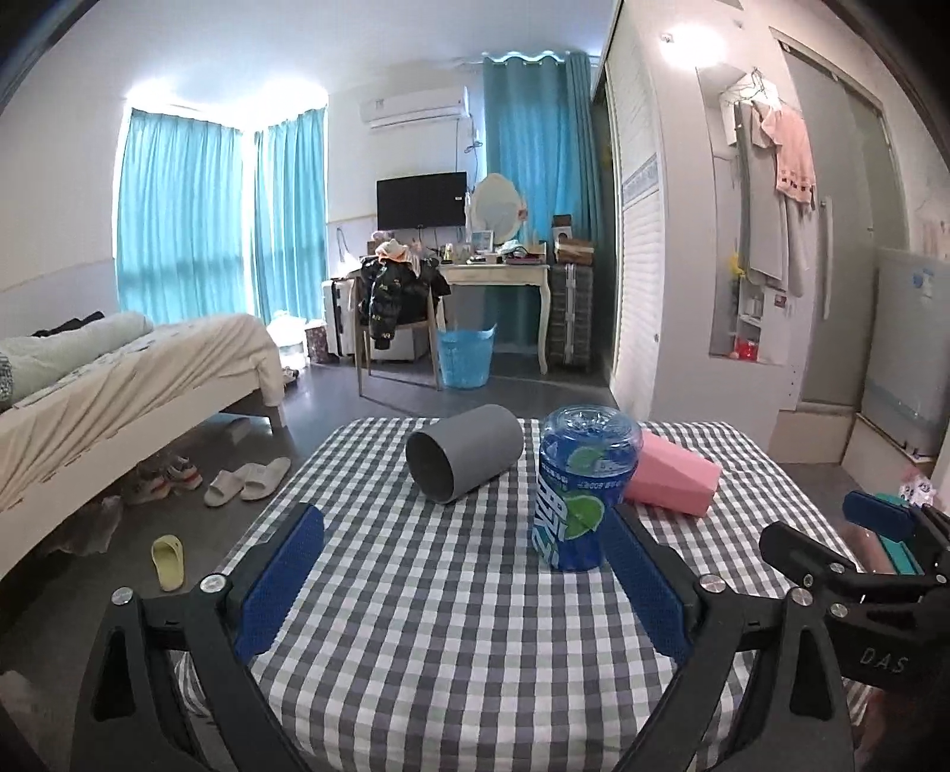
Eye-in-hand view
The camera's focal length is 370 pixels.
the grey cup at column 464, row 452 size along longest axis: 4.6 inches
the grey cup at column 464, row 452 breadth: 2.7 inches
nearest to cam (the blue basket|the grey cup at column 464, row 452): the grey cup
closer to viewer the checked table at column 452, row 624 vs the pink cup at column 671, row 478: the checked table
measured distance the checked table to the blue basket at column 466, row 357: 75.1 inches
